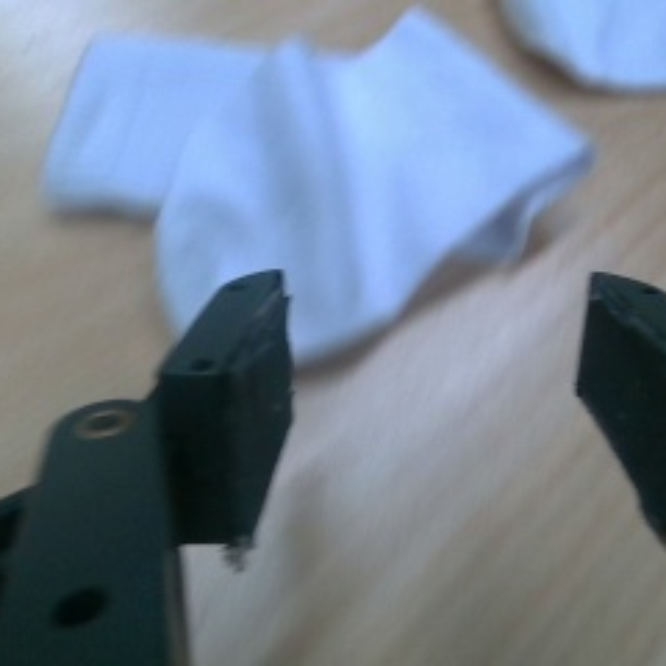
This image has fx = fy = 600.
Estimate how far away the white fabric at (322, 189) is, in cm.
17.3
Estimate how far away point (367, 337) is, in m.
0.160
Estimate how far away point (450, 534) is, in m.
0.138
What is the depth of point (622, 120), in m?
0.205
